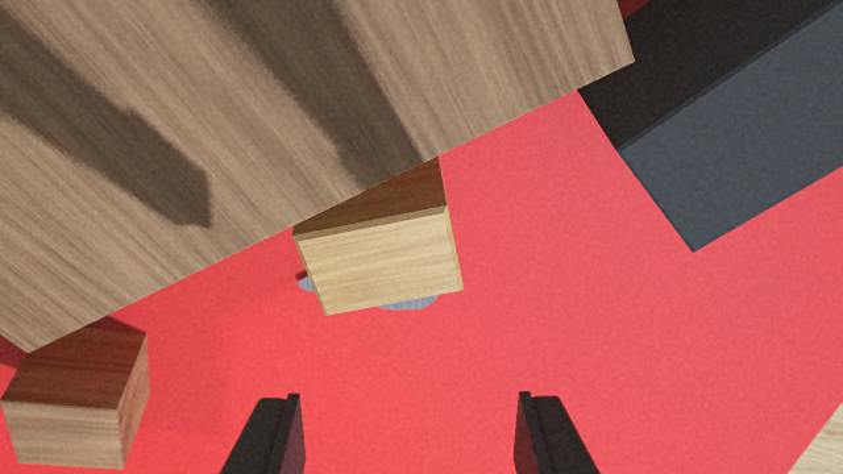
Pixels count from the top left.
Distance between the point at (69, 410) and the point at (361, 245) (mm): 117
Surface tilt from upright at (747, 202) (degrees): 90
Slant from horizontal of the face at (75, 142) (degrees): 0
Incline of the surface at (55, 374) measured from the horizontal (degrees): 90
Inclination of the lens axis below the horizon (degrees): 52
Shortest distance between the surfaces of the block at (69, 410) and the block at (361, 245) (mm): 82
